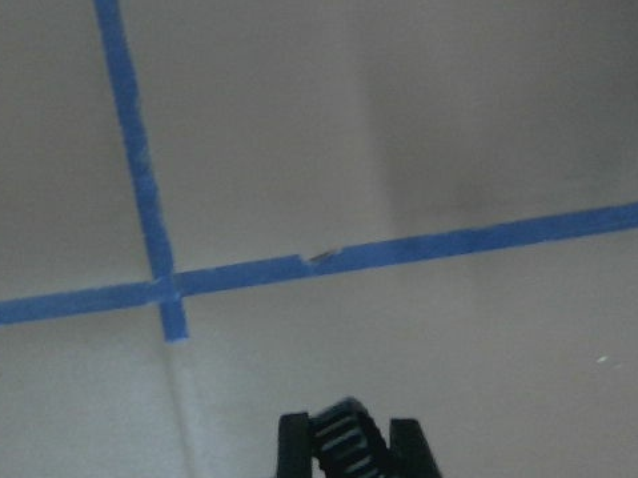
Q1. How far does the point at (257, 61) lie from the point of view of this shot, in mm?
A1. Roughly 202 millimeters.

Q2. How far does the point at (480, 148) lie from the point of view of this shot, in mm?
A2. Roughly 204 millimeters.

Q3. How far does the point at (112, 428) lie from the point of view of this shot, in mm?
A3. Roughly 226 millimeters.

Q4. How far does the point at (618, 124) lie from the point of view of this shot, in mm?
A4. Roughly 201 millimeters.

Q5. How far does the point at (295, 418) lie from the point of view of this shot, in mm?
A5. Roughly 154 millimeters.

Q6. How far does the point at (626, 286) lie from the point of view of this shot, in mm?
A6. Roughly 209 millimeters.

